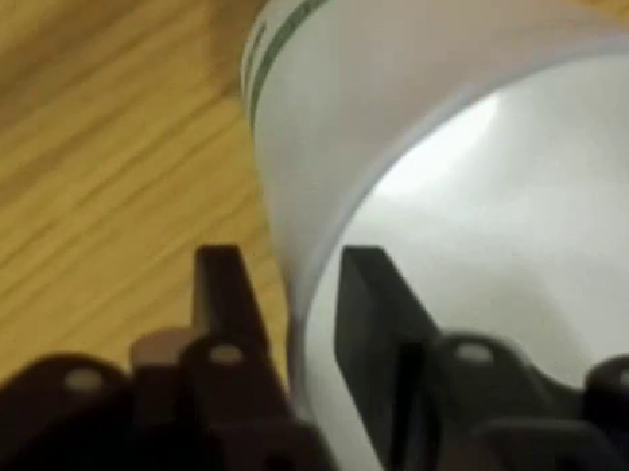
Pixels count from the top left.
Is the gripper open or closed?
Open
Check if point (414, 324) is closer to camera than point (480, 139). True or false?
True.
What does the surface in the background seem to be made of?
Wood
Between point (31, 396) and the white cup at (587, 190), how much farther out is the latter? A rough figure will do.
110 mm.
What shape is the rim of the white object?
Round
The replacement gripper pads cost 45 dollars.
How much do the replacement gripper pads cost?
The replacement gripper pads cost 45 dollars.
